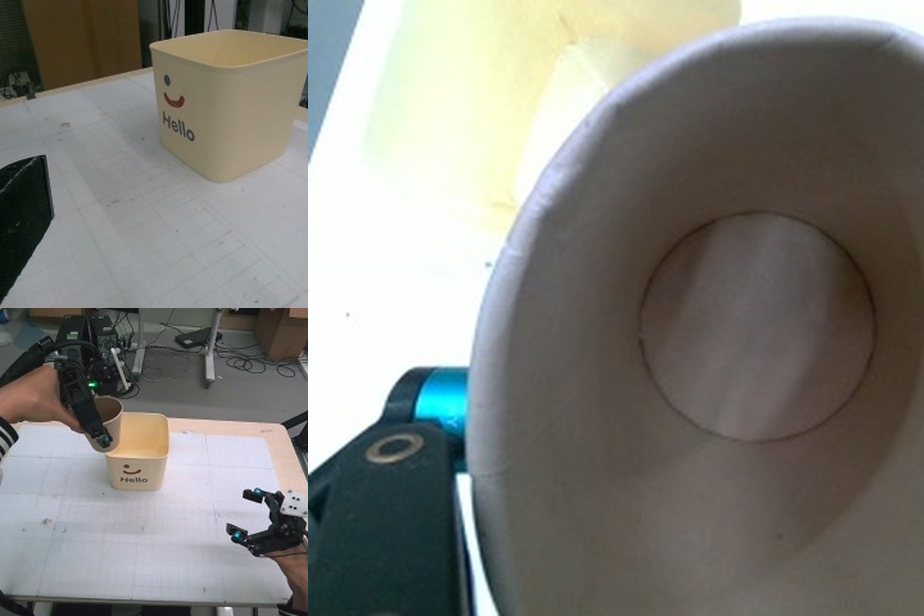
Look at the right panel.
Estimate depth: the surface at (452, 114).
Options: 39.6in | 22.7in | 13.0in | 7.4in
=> 13.0in
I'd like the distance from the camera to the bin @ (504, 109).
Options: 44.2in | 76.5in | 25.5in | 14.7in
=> 14.7in
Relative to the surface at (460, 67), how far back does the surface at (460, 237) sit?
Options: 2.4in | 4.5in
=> 4.5in
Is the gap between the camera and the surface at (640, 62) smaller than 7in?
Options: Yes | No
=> No
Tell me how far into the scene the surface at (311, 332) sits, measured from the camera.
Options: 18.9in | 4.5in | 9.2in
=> 18.9in
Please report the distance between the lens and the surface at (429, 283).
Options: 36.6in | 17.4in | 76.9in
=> 17.4in
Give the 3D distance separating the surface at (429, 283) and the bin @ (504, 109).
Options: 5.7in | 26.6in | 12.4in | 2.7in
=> 5.7in
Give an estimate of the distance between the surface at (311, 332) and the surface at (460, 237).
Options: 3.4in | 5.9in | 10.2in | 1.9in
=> 5.9in
